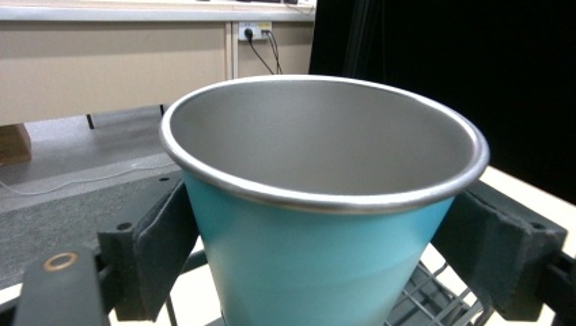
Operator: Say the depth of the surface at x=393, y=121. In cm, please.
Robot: 10.4 cm
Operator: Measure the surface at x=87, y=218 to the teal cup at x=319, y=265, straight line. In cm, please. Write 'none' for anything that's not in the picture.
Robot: 141.5 cm
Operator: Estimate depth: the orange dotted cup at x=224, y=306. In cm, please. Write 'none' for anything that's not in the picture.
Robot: none
